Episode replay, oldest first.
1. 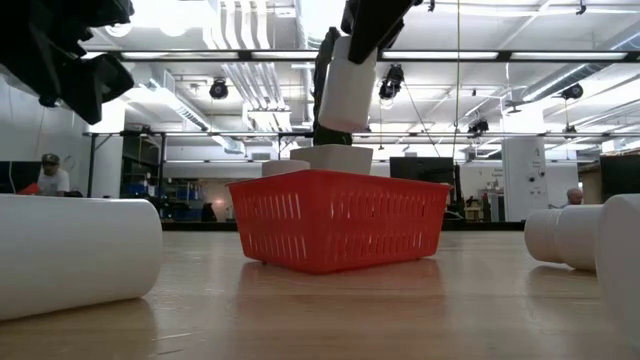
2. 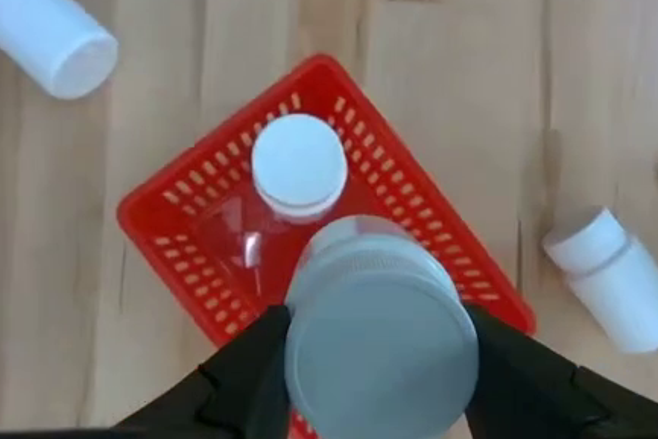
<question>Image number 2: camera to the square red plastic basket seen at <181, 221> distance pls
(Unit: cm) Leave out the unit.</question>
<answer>24.6</answer>
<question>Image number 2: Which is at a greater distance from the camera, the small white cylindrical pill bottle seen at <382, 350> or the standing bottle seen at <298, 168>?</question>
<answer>standing bottle</answer>
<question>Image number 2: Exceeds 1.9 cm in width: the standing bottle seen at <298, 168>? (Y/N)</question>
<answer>Y</answer>
